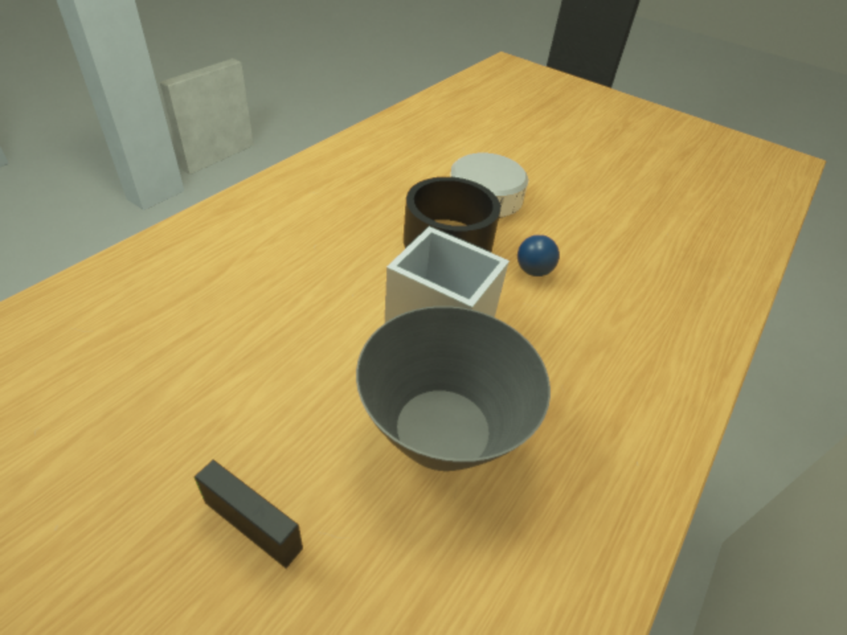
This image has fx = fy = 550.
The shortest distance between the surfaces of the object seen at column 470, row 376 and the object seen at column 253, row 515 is 0.068 m.
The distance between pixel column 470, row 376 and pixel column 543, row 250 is 0.156 m.
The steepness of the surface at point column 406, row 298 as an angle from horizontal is 90°.
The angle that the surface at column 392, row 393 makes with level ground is 63°.
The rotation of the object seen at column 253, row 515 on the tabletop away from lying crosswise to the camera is 34°.
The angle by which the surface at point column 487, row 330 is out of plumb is 20°.
